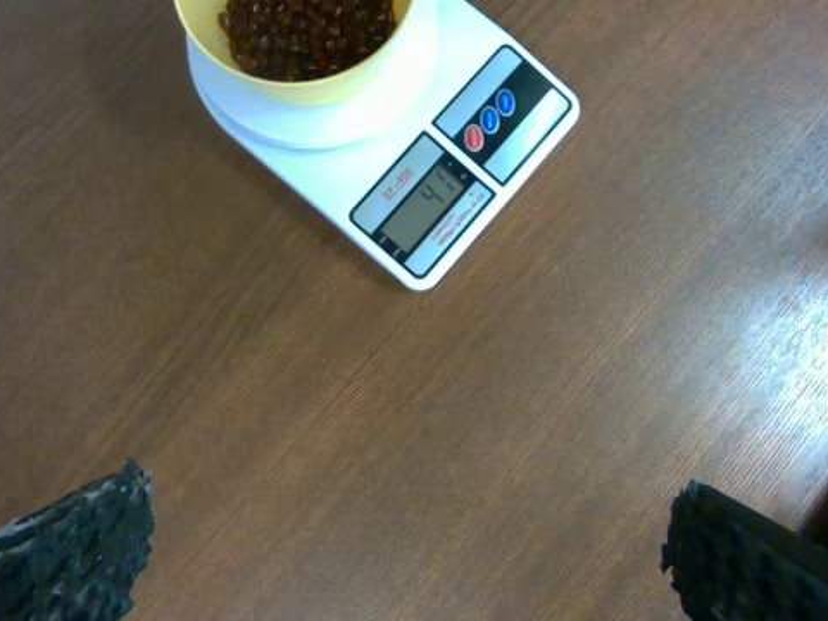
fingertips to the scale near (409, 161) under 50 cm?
Yes.
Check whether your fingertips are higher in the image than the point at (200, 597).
Yes.
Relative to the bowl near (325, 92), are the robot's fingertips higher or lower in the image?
Lower.
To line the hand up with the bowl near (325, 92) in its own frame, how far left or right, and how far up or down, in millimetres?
Left: 46 mm, then up: 48 mm.
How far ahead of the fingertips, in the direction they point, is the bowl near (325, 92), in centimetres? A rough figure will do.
22 cm.
